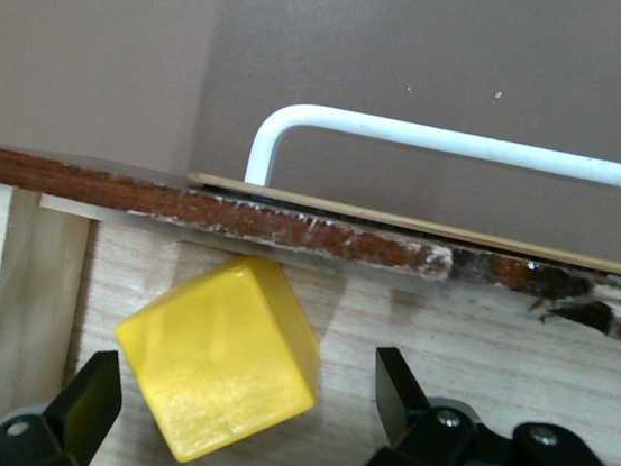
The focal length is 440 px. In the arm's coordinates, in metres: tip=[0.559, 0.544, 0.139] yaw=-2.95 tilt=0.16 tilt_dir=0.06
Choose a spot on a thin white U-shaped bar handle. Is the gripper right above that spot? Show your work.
Thin white U-shaped bar handle: pixel (422, 134)
Spot straight below the gripper: (249, 356)
Offset right in the picture ≈ 0.060 m
Offset up in the picture ≈ 0.082 m
Picture right, in the arm's axes = (cos(yaw), sin(yaw)) = (cos(-2.95), sin(-2.95)) = (-0.982, -0.190)
Picture up, in the arm's axes = (-sin(yaw), cos(yaw)) = (0.190, -0.982)
Move = offset right * picture right + offset up * picture up = 0.060 * (-0.982, -0.190) + 0.082 * (0.190, -0.982) = (-0.043, -0.092) m
Target = tip + move = (0.559, 0.544) + (-0.043, -0.092) = (0.516, 0.452) m
Length of the move = sqrt((-0.043)^2 + (-0.092)^2) = 0.102 m
Lined up (within 0.02 m)? 0.102 >= 0.02, so no
